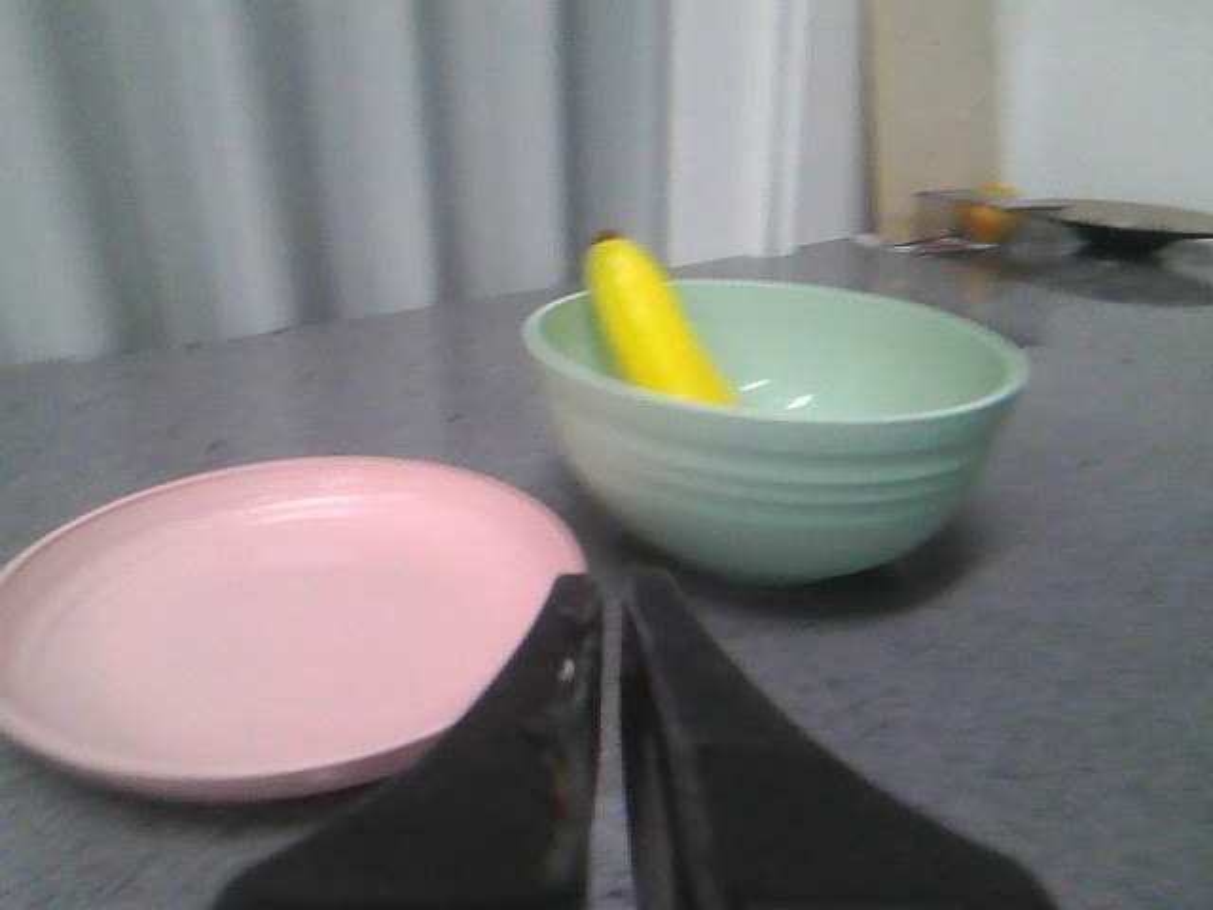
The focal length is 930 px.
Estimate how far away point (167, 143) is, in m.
0.63
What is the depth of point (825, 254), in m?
1.01
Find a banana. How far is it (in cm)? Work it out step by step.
Location: (658, 355)
Edge pixels: (610, 352), (681, 311)
Size in pixels = sqrt((681 - 610)**2 + (352 - 311)**2) = 82 px
Real size ~ 3.8 cm
Depth = focal length * real size / size in pixels = 930 * 3.8 / 82 = 43.1 cm
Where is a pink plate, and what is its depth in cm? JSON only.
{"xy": [268, 630], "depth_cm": 32.7}
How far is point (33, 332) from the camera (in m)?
0.60
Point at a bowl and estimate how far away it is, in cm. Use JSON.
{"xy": [853, 446], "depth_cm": 30.6}
